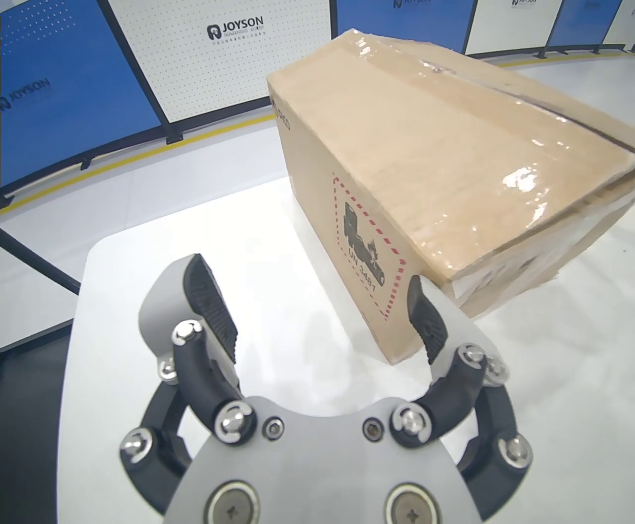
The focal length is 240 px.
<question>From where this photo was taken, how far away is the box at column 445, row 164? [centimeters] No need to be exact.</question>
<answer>13 cm</answer>
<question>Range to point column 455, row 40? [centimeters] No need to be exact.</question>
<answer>225 cm</answer>
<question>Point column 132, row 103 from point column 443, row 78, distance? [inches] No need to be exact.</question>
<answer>94 in</answer>
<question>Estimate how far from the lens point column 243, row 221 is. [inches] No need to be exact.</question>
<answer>14 in</answer>
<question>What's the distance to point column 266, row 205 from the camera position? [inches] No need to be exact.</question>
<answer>15 in</answer>
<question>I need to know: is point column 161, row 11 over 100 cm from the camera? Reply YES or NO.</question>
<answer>YES</answer>
